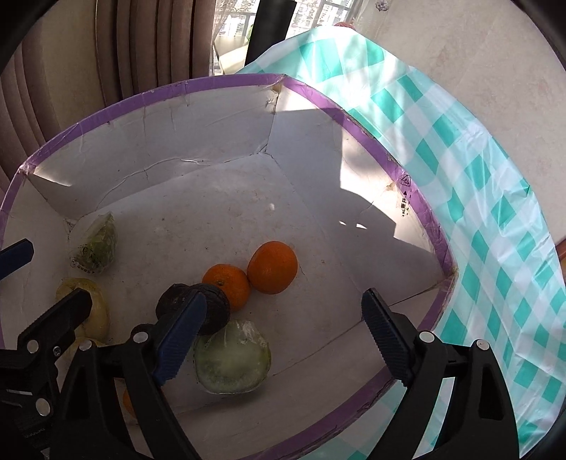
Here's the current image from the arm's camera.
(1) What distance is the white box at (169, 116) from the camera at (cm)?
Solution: The z-distance from the camera to the white box at (169, 116) is 17.2 centimeters.
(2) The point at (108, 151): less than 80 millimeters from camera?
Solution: no
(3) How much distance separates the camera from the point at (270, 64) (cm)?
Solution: Measured from the camera, the point at (270, 64) is 19.0 centimeters away.
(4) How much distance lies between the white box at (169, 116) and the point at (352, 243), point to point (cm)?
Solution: Straight-line distance, the white box at (169, 116) to the point at (352, 243): 22.5 centimeters.
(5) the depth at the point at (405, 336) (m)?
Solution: The distance from the camera to the point at (405, 336) is 0.068 meters.
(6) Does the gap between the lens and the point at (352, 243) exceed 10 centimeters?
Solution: yes
